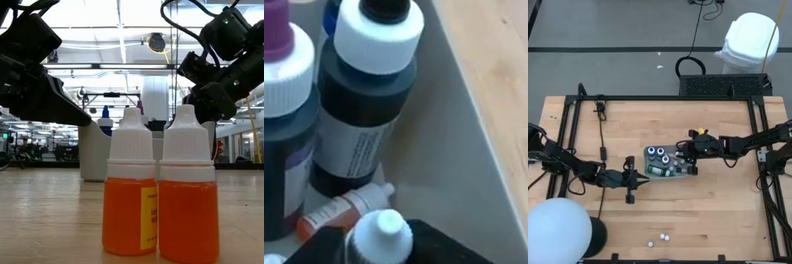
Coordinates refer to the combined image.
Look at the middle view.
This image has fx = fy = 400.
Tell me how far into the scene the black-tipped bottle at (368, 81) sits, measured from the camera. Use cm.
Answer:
13.5
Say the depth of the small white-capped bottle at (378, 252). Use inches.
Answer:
3.5
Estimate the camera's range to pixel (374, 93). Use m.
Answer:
0.134
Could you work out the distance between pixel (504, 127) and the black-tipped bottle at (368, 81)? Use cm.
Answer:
14.6
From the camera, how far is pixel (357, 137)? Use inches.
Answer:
5.9
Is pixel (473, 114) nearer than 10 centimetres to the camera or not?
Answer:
No.
